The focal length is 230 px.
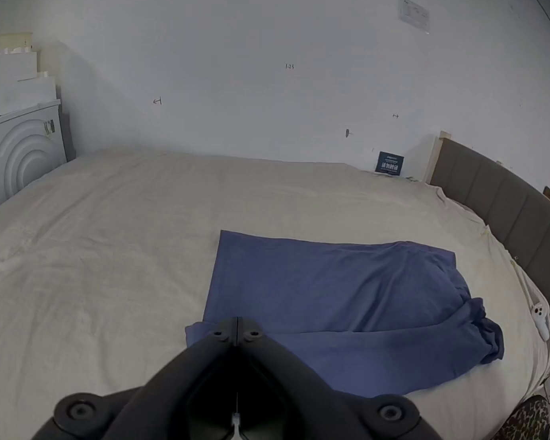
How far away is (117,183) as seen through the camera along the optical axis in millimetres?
625

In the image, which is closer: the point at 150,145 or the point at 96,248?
the point at 96,248

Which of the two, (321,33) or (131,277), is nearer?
(131,277)

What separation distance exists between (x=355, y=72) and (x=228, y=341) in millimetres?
1227

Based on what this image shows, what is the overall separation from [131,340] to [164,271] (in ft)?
0.482

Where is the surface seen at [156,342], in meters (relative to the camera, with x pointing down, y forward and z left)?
(0.176, 0.258, 0.162)

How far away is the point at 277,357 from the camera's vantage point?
0.074 metres

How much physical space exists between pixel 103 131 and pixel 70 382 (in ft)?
4.179

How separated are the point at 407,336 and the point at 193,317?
0.371 meters

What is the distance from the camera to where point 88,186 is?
0.580 m

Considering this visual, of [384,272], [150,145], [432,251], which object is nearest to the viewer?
[384,272]

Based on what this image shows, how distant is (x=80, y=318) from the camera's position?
24.0cm

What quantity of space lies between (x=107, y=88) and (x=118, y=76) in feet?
0.320

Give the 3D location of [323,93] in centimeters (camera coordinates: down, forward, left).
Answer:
(-61.1, 98.1, -25.8)

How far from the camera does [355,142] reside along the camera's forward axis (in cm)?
112.1

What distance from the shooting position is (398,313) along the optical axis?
1.225ft

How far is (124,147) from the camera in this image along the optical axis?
3.289 feet

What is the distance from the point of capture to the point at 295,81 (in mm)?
943

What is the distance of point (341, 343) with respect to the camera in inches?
12.33

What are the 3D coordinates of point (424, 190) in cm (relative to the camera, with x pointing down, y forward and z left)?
(-14.9, 100.6, -77.9)

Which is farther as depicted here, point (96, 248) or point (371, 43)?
point (371, 43)

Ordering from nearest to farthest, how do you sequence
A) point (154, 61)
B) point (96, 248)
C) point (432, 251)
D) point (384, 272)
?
point (96, 248), point (384, 272), point (432, 251), point (154, 61)

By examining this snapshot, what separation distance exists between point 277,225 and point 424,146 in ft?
3.864
